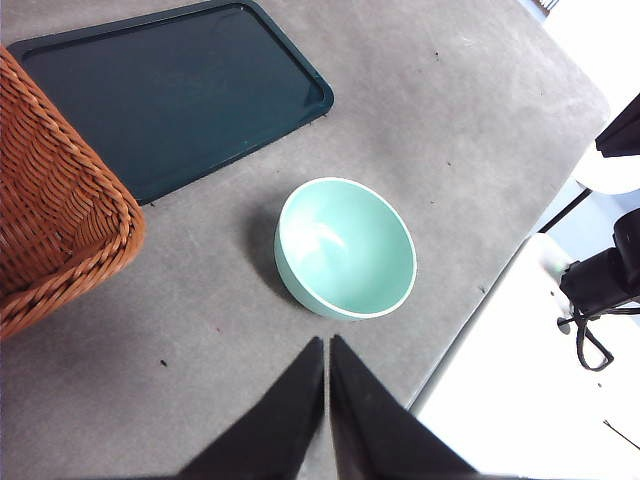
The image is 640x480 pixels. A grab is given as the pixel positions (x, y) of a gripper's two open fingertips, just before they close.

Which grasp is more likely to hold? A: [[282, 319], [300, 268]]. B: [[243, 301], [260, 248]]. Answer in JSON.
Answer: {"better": "A", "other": "finger_hits_object"}

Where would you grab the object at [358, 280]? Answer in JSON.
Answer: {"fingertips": [[261, 193], [309, 236]]}

